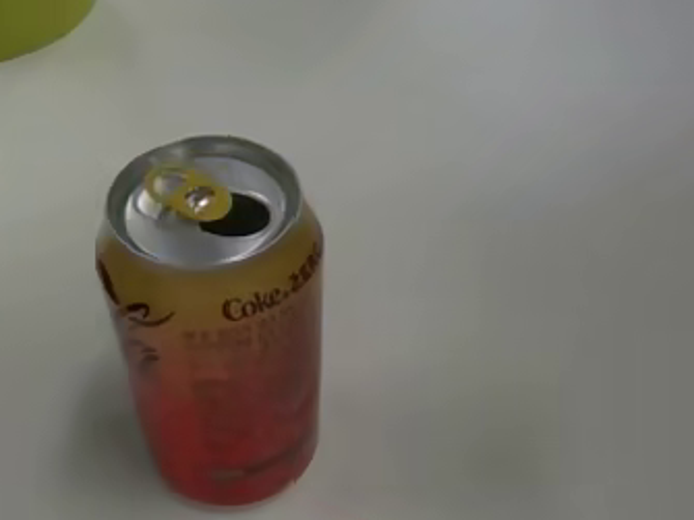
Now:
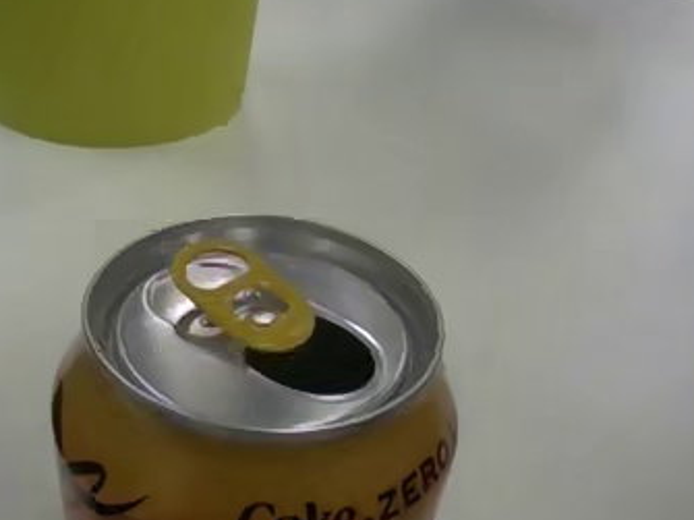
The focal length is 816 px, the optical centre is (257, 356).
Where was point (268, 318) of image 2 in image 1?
[205, 201]
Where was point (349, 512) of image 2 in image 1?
[276, 291]
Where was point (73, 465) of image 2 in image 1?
[128, 307]
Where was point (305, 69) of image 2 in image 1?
out of view
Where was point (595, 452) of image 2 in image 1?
[437, 215]
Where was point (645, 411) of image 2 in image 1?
[469, 175]
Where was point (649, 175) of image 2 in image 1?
out of view
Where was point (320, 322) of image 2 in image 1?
[233, 196]
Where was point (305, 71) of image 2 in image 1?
out of view
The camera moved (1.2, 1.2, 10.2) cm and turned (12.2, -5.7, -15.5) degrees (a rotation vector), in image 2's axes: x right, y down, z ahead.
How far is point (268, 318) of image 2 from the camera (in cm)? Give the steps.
Same point in image 1: (205, 201)
Lens distortion: small
With the camera's turn undone = (205, 201) rotated by (-12.2, 5.7, 15.5) degrees = (305, 377)
Parallax in y = 377 - 318 = 59 px
Pixels from centre = 377 - 356 = 21 px
Depth = (focal length * move down - pixels from centre * move ahead) / parallax = (816 * 1.2 - 21 * 10.2) / 59 = (979.2 - 214.2) / 59 = 765 / 59 = 13.0 cm
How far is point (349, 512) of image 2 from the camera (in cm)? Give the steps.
Same point in image 1: (276, 291)
Lens distortion: small
With the camera's turn undone = (276, 291) rotated by (-12.2, 5.7, 15.5) degrees = (351, 482)
Parallax in y = 482 - 512 = -30 px
Pixels from centre = 482 - 356 = 126 px
Depth = (focal length * move down - pixels from centre * move ahead) / parallax = (816 * 1.2 - 126 * 10.2) / (-30) = (979.2 - 1285.2) / (-30) = -306 / (-30) = 10.2 cm
